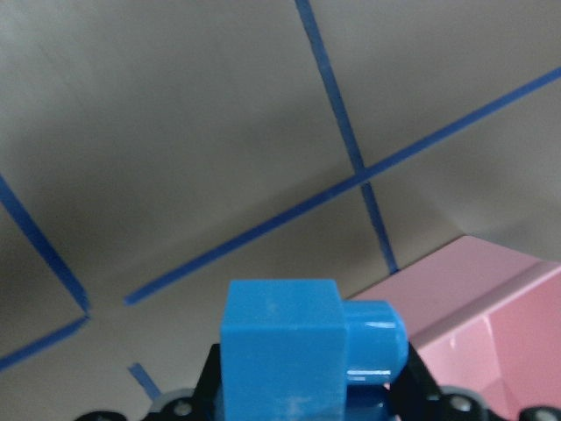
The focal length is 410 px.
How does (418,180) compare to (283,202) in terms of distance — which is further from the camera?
(418,180)

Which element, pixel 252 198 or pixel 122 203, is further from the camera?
pixel 252 198

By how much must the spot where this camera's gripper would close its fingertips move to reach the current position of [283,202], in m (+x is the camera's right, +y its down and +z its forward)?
(-0.012, -0.066, 0.178)

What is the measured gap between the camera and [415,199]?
1.241 ft

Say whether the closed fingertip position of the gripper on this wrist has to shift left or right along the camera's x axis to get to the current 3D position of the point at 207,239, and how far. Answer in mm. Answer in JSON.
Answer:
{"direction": "left", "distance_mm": 73}

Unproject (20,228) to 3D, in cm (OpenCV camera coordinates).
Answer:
(-18.3, 1.1, 28.3)

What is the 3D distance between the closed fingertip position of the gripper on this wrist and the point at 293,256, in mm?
198

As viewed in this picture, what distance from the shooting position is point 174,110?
29.1cm

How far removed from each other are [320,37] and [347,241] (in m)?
0.173

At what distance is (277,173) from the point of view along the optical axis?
32.9cm

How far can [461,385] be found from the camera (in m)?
0.445

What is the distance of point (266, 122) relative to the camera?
314 millimetres

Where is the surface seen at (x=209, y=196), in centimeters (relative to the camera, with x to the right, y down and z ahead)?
(-5.8, -1.2, 31.8)

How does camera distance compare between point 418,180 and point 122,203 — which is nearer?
point 122,203

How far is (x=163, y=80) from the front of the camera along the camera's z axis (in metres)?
0.283

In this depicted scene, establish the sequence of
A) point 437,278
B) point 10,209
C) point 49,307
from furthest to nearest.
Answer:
point 437,278
point 49,307
point 10,209

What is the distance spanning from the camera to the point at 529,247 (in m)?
0.443

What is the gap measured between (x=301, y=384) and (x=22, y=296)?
0.869ft

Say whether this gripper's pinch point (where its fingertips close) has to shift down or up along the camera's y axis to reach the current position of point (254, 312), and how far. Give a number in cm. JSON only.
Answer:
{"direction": "up", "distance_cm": 2.7}

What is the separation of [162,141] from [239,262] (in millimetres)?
117

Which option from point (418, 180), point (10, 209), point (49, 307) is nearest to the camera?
point (10, 209)

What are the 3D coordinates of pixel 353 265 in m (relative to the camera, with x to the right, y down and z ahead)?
(0.066, 0.049, 0.378)

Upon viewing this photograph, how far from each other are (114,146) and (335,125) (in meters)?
0.169

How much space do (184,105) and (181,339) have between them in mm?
196

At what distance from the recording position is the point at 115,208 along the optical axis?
0.982 ft

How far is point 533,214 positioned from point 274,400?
1.347 feet

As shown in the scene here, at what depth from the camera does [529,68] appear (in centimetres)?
37.2
